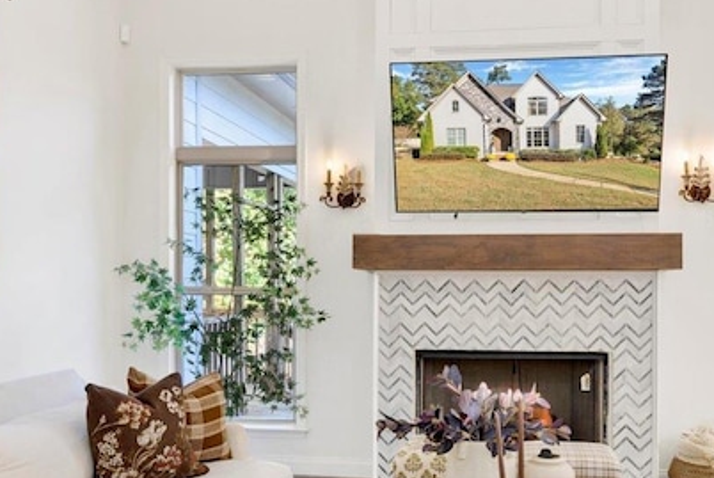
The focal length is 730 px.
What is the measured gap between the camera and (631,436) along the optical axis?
4.11m

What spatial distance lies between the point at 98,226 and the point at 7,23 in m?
1.30

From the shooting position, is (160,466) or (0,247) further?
(0,247)

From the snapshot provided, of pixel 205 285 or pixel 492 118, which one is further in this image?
pixel 205 285

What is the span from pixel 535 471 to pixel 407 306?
7.27 ft

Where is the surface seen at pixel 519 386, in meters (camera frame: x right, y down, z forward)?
(1.01, 0.92, 4.42)

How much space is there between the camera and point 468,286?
4.42m

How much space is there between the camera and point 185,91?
5.12 metres

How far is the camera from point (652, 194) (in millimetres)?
4007

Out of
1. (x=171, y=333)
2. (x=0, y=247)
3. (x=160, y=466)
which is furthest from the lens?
(x=171, y=333)

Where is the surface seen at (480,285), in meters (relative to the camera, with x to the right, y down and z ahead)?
(0.76, 0.28, 4.42)

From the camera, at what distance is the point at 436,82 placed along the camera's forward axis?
416cm

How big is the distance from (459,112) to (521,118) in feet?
1.15

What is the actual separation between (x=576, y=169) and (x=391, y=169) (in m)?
1.07

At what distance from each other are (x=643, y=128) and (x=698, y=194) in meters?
0.63

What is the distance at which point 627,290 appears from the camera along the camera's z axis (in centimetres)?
422

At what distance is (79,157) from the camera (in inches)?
175

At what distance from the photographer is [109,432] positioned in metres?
2.83

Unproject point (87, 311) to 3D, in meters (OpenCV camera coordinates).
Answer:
(-1.62, 0.45, 4.50)

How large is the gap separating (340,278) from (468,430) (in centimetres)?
257

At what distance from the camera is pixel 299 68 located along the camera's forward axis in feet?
15.8

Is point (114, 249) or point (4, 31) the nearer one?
point (4, 31)

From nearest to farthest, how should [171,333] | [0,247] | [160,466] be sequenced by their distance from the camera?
[160,466] → [0,247] → [171,333]
